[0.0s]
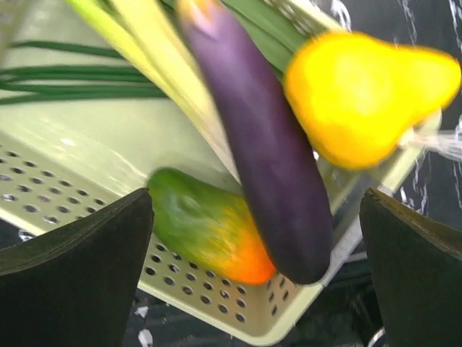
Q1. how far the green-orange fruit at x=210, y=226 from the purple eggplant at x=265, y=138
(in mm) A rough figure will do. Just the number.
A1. 98

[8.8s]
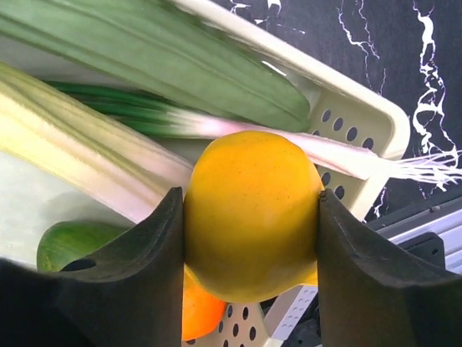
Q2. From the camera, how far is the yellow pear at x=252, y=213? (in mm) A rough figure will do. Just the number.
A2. 118

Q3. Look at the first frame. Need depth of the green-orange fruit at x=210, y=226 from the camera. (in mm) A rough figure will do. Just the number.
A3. 264

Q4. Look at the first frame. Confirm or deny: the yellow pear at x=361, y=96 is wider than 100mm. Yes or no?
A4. no

